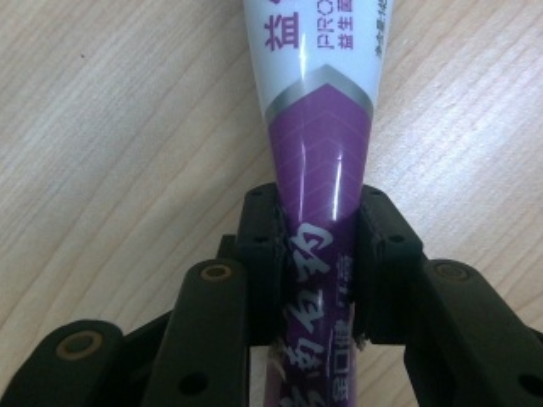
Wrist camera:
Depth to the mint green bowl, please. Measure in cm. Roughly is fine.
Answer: I don't see a mint green bowl.
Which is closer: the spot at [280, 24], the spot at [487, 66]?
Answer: The spot at [280, 24] is nearer.
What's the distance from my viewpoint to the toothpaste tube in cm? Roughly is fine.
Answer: Estimated at 8 centimeters.
